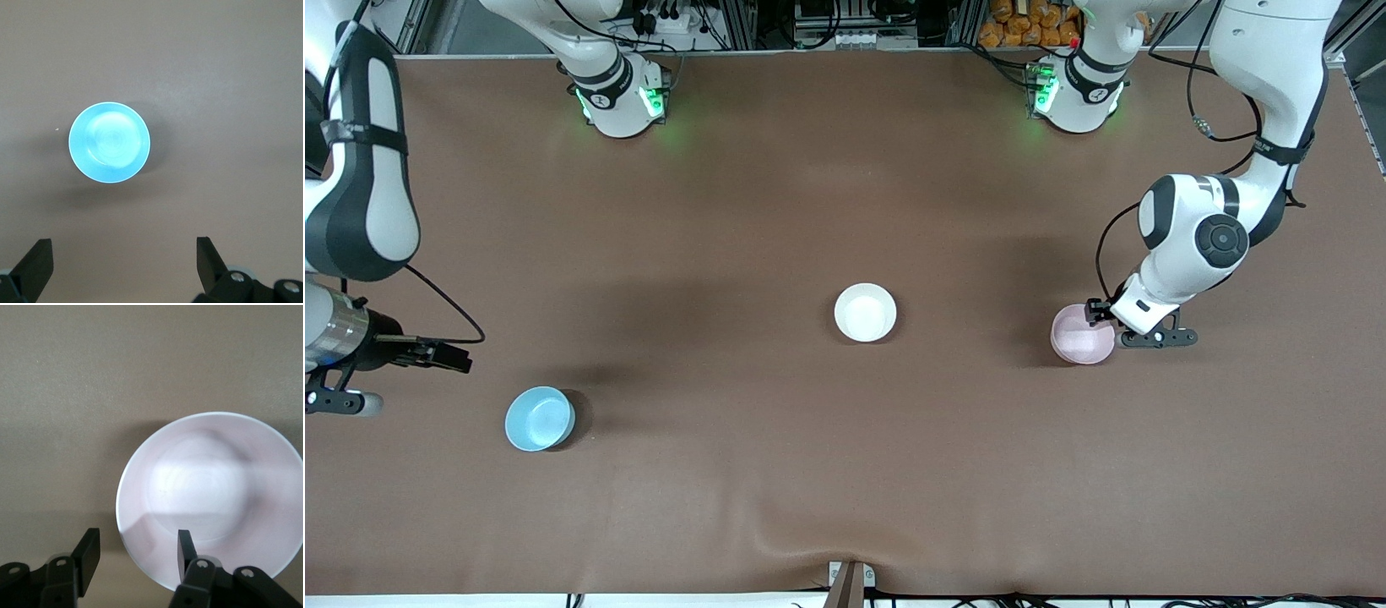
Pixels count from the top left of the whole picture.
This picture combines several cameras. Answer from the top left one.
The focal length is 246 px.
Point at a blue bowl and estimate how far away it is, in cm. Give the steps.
Position in the image: (109, 142)
Edge pixels: (68, 142), (150, 142)
Span in pixels = 150 - 68 = 82 px
True span: about 12.8 cm
Distance from the camera = focal length * true span / span in pixels = 246 * 12.8 / 82 = 38.4 cm
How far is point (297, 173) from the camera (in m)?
0.424
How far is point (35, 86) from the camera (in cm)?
39.8
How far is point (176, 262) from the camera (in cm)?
44.2
